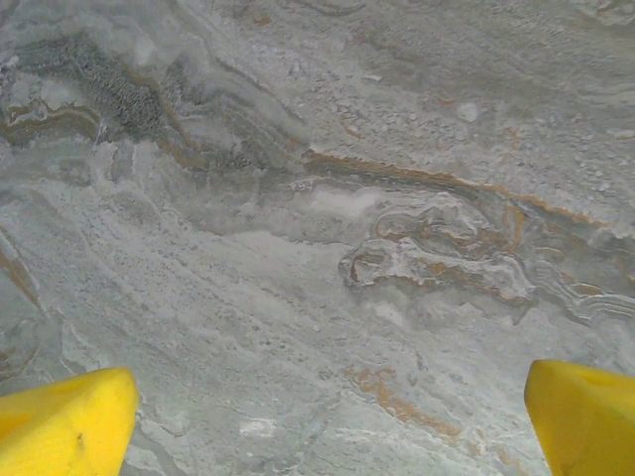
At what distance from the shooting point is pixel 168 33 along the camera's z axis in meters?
0.209

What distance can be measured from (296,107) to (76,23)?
5.07 inches

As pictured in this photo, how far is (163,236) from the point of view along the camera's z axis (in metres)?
0.212

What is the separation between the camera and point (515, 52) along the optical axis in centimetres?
20.5

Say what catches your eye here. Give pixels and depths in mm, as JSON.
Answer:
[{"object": "bare marble table", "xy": [298, 248], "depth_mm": 211}]

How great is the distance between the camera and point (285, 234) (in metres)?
0.211

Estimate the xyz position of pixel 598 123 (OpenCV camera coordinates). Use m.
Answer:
(0.147, -0.061, 0.205)

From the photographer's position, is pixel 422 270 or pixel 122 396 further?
pixel 422 270

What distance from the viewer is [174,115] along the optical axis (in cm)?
21.0

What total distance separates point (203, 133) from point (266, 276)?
0.277 feet

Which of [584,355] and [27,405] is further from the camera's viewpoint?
[584,355]

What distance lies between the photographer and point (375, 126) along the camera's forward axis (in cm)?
20.8

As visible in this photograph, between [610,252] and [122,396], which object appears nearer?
[122,396]

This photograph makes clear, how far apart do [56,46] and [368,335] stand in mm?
233

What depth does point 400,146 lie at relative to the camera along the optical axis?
8.18 inches

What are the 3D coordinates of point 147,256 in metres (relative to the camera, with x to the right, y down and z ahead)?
(-0.096, 0.010, 0.213)

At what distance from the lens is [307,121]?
0.685ft

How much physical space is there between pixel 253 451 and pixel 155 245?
0.415 feet
